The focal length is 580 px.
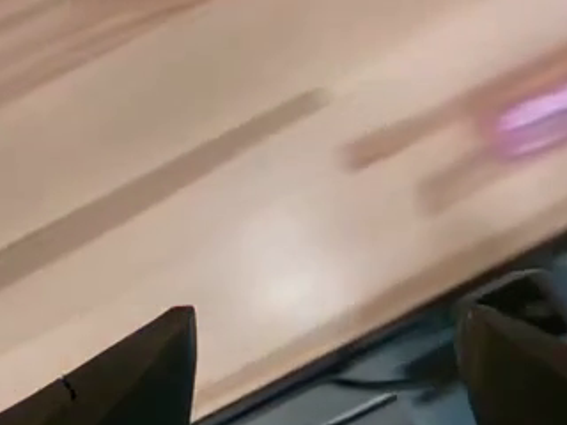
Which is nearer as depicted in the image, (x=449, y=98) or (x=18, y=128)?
(x=18, y=128)

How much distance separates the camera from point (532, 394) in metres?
0.080

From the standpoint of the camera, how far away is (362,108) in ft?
0.705

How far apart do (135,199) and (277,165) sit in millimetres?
53

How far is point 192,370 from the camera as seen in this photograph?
98 mm

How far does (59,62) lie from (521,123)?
0.580ft

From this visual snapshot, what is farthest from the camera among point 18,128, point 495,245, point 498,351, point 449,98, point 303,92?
point 495,245

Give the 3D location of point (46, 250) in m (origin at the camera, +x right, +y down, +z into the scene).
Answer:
(-0.085, 0.014, 0.205)

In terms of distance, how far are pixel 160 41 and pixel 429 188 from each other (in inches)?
5.13

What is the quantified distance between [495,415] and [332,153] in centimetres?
14.3

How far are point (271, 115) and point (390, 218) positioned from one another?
7.9cm

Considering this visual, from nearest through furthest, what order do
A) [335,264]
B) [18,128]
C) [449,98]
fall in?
[18,128] < [449,98] < [335,264]

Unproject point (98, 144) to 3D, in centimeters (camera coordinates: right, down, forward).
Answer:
(-6.1, -2.2, 18.9)

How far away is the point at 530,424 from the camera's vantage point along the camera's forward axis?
0.081 metres

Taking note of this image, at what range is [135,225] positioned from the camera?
211 mm

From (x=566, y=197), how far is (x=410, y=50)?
13.0cm

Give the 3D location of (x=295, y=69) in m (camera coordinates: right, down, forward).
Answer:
(0.004, -0.048, 0.197)

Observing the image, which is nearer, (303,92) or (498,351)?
(498,351)

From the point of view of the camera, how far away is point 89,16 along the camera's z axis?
6.54 inches

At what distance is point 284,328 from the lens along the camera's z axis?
0.270 metres

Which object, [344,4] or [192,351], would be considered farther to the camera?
[344,4]

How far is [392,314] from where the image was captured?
0.290 m

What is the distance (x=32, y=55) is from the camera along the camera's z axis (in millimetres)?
167
